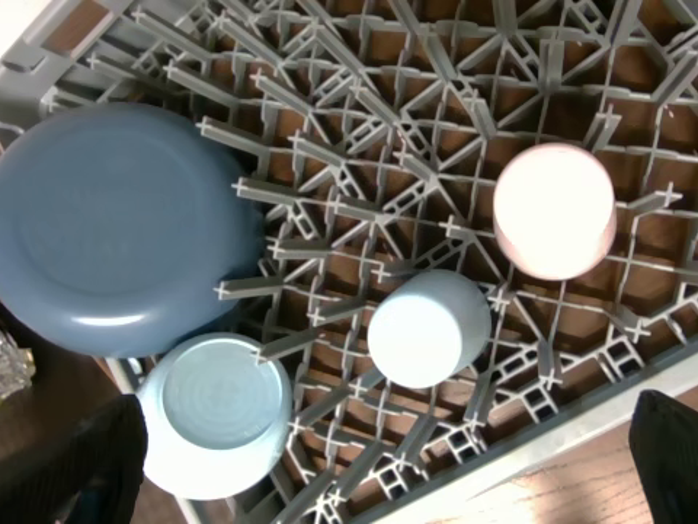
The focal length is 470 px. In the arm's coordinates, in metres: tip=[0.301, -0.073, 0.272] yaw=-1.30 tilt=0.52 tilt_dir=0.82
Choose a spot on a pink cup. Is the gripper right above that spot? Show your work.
Pink cup: pixel (556, 197)
Spot straight below the gripper: (496, 312)
Error right in the image ≈ 0.038 m
Error up in the image ≈ 0.068 m
Image right, in the arm's axes = (cos(yaw), sin(yaw)) = (cos(-1.30), sin(-1.30)) = (0.267, -0.964)
Image up, in the arm's axes = (-sin(yaw), cos(yaw)) = (0.964, 0.267)
Move = error right · image right + error up · image up = 0.038 · (0.267, -0.964) + 0.068 · (0.964, 0.267) = (0.076, -0.018) m
New position = tip + move = (0.301, -0.073) + (0.076, -0.018) = (0.377, -0.091) m
Distance to move = √(0.076² + (-0.018)²) = 0.078 m
Lined up (within 0.02 m)? 0.078 ≥ 0.02, so no
